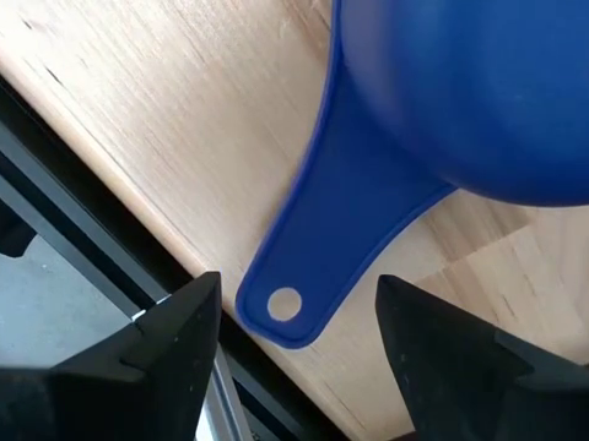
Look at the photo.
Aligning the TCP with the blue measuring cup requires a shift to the right.
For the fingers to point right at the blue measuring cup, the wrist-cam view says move up.
